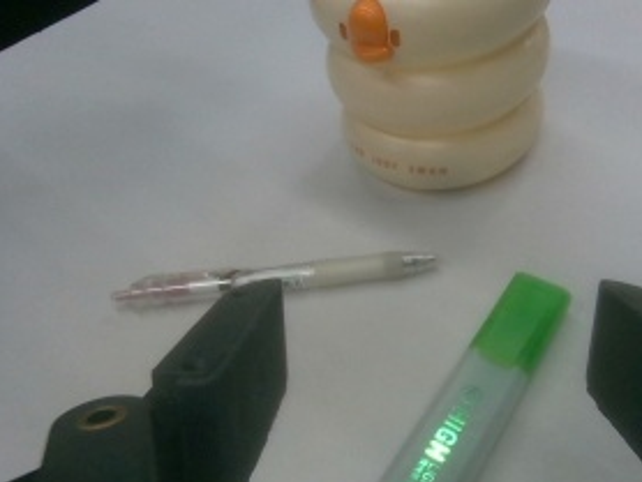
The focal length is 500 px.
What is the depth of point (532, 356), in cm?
17.5
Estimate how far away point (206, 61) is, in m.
0.366
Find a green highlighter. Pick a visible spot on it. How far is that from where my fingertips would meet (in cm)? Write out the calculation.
Where the fingertips would meet: at (431, 315), depth ~ 11.2 cm
Green highlighter: at (460, 420), depth ~ 16.3 cm
Forward = object depth - fingertip depth = 16.3 - 11.2 = 5.1 cm
Right of the fingertips ~ 1.4 cm
Down from the fingertips ~ 3.8 cm
Total distance = sqrt(forward**2 + right**2 + down**2) = sqrt(5.1**2 + 1.4**2 + 3.8**2) = 6.5 cm
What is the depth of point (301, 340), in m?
0.207
